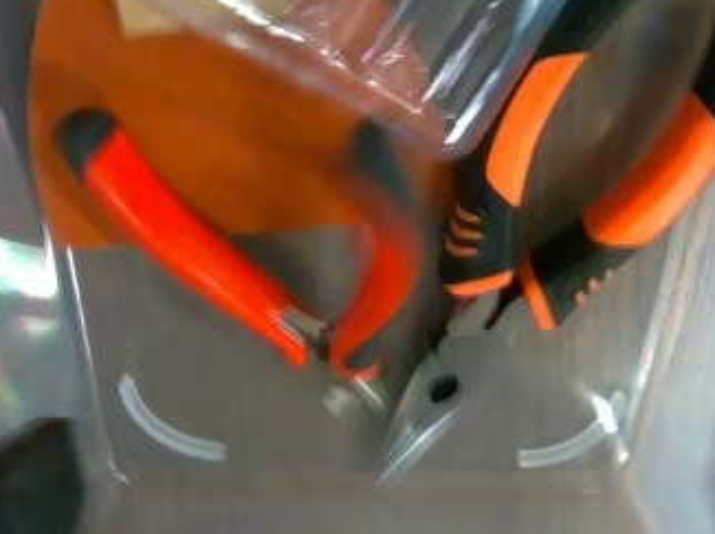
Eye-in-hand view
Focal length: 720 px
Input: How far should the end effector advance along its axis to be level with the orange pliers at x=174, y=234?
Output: approximately 71 millimeters
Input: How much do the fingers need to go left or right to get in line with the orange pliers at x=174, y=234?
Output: 52 millimeters to the left
